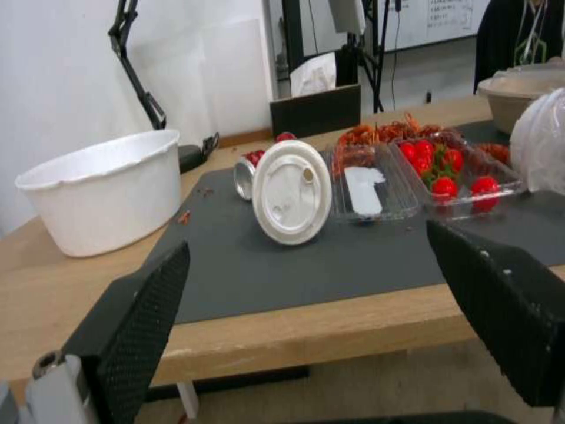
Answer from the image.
<question>Please tell me the depth of point (116, 264) as seen from the camera. (Unit: m) Leave out the unit.</question>
<answer>0.383</answer>
<question>Please tell me the depth of point (116, 129) as seen from the camera. (Unit: m) Leave out the unit.</question>
<answer>0.848</answer>
<question>Please tell me the depth of point (89, 333) as seen from the camera. (Unit: m) Leave out the unit.</question>
<answer>0.072</answer>
